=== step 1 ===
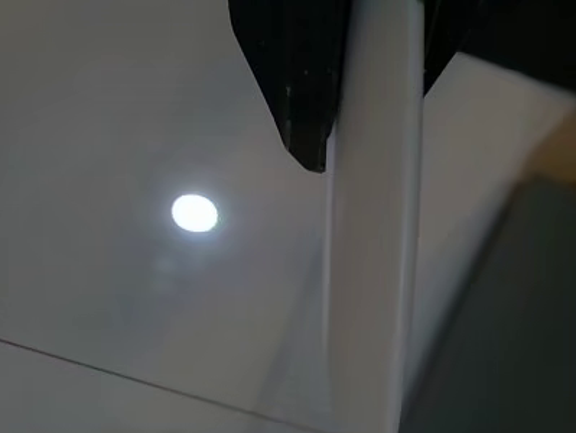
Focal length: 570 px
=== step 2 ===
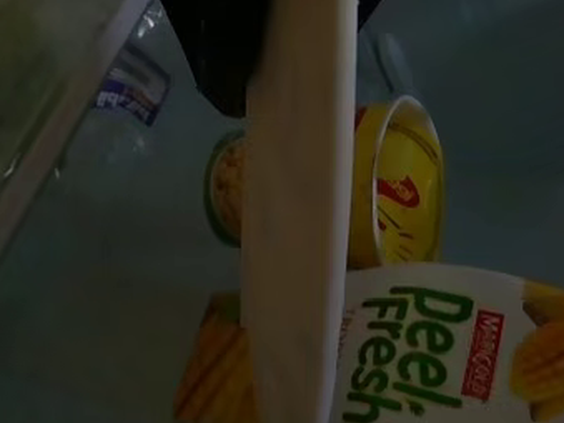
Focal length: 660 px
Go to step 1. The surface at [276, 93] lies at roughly 8 centimetres from the camera.
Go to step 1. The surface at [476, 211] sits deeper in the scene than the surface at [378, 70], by 49 centimetres.
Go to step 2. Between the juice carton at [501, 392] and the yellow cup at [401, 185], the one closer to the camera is the juice carton.
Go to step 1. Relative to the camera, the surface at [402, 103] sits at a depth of 7 centimetres.
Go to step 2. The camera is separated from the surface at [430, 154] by 28 centimetres.
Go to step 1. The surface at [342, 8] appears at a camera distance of 7 centimetres.
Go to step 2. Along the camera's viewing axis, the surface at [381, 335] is 20 centimetres out.
